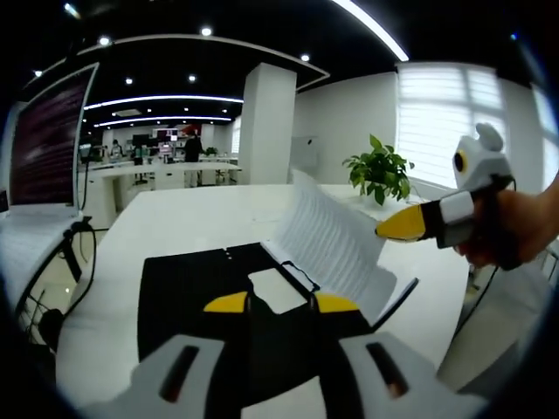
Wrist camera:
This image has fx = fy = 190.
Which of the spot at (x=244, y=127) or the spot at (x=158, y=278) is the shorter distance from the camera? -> the spot at (x=158, y=278)
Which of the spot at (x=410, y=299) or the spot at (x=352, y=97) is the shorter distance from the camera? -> the spot at (x=410, y=299)
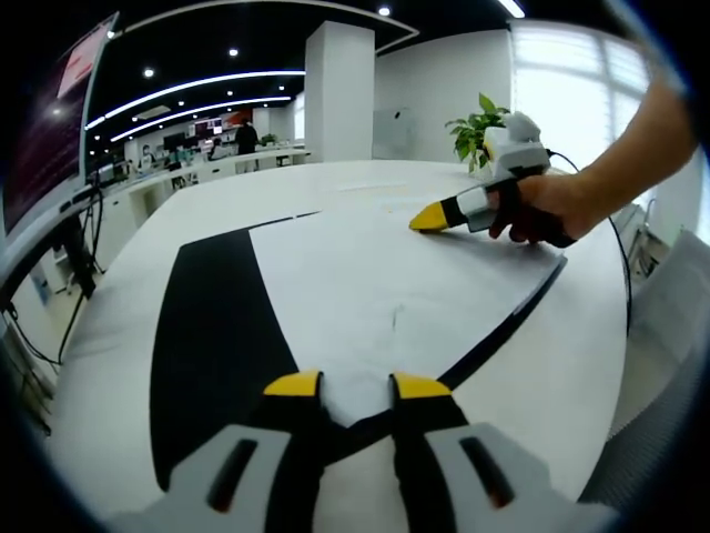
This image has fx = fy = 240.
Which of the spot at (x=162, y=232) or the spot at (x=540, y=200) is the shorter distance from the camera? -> the spot at (x=540, y=200)
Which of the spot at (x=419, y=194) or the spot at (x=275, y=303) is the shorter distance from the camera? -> the spot at (x=275, y=303)
